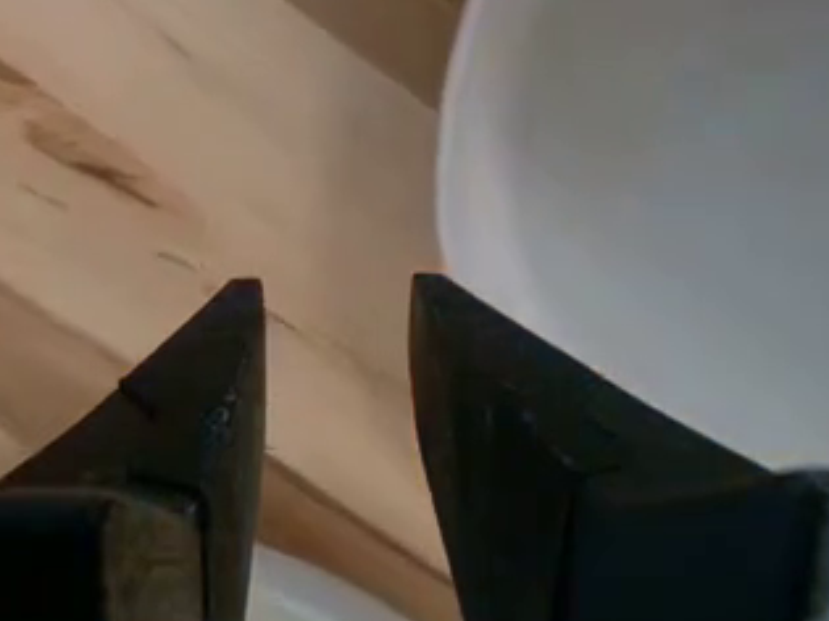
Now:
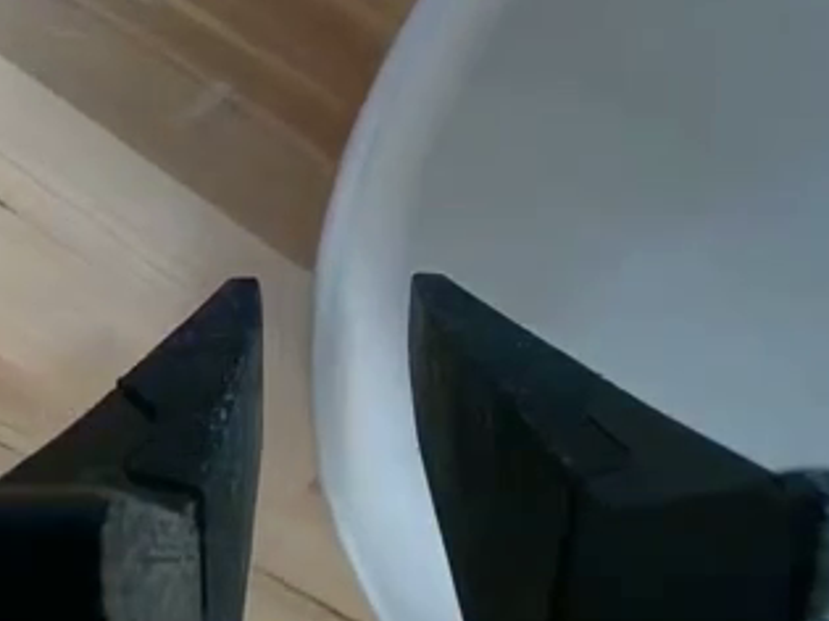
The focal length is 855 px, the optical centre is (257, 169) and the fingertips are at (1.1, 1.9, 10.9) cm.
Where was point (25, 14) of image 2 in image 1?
out of view
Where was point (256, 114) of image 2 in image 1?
out of view
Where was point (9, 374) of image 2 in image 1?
[180, 200]
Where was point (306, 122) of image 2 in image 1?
out of view
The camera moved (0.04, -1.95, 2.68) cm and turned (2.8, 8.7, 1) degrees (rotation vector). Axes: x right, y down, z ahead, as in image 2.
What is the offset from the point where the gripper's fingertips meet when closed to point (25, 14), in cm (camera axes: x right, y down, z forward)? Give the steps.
Same point in image 1: out of view, so can't triangulate
Estimated depth: about 12.0 cm
Right of the camera = (x - centre x) * depth / focal length = (25 - 257) * 12.0 / 855 = -3.3 cm
Down from the camera = (y - centre y) * depth / focal length = (14 - 169) * 12.0 / 855 = -2.2 cm
From the fingertips = (right, down, depth) - fingertips = (-3.3, -2.2, 12.0) - (1.1, 1.9, 10.9) = (-4.4, -4.1, 1.1) cm
Would the fingertips close on that exact spot? no
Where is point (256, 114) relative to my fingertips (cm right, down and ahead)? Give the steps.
Same point in image 1: out of view, so can't triangulate
Estimated depth: about 12.3 cm
Right of the camera = (x - centre x) * depth / focal length = (256 - 257) * 12.3 / 855 = 0.0 cm
Down from the camera = (y - centre y) * depth / focal length = (114 - 169) * 12.3 / 855 = -0.8 cm
From the fingertips = (right, down, depth) - fingertips = (0.0, -0.8, 12.3) - (1.1, 1.9, 10.9) = (-1.1, -2.7, 1.4) cm
Would the fingertips close on that exact spot? no
